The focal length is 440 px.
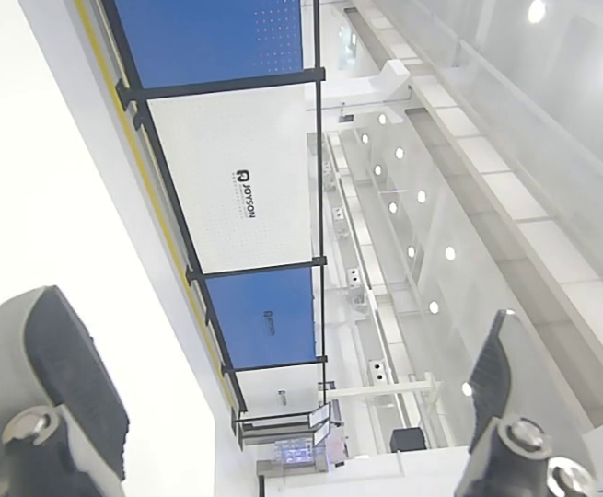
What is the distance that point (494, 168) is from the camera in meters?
4.70

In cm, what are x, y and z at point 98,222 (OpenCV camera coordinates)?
(-24.5, -3.1, 50.5)

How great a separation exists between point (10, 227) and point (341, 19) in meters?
7.72

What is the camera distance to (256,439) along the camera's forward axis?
398.9 centimetres

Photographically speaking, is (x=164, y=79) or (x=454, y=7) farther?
(x=454, y=7)

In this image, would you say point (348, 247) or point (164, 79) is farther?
point (348, 247)

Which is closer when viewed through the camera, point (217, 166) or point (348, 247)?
point (217, 166)

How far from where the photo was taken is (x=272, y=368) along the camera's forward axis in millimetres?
3546

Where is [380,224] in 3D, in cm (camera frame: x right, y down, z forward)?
(121.7, -35.8, 670.0)

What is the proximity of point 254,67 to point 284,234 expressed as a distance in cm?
92.2

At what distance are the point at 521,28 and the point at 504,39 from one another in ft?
0.76

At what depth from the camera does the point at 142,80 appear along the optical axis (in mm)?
2347

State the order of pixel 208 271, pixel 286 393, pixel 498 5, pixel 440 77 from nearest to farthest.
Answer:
pixel 208 271 < pixel 286 393 < pixel 498 5 < pixel 440 77

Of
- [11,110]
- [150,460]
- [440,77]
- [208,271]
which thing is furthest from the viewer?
[440,77]

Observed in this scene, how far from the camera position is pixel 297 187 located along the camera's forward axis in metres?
2.39

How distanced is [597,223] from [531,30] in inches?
81.29

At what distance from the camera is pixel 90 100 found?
1989 mm

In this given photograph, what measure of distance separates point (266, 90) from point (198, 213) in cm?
77.8

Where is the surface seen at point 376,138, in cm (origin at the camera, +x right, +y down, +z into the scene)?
(119.3, -172.5, 701.0)

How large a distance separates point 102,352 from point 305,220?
6.876ft

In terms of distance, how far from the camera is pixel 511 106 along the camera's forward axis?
4805 millimetres

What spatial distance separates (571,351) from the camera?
3511mm

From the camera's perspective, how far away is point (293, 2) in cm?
216.3
